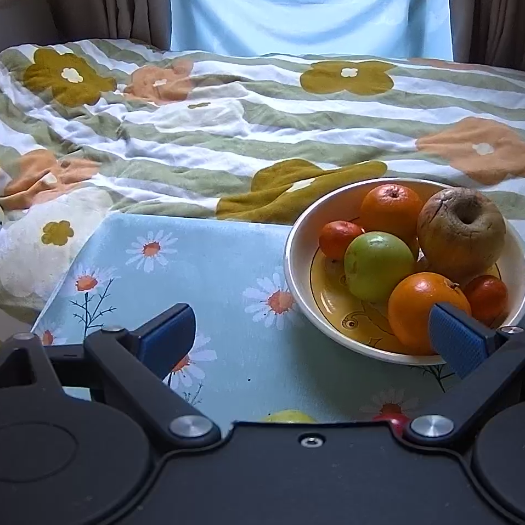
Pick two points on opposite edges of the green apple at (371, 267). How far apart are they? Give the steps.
Actual size ≈ 5.3 cm
Edges: (349, 290), (399, 239)
Size in pixels = √((399 - 349)² + (290 - 239)²) = 71 px
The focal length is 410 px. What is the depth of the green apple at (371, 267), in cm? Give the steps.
Depth = focal length × actual size / size in pixels = 410 × 5.3 / 71 = 30.6 cm
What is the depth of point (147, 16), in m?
1.405
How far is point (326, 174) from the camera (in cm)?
73.0
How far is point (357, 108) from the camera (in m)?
0.974
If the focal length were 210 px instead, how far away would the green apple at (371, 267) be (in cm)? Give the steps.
Depth = focal length × actual size / size in pixels = 210 × 5.3 / 71 = 15.7 cm
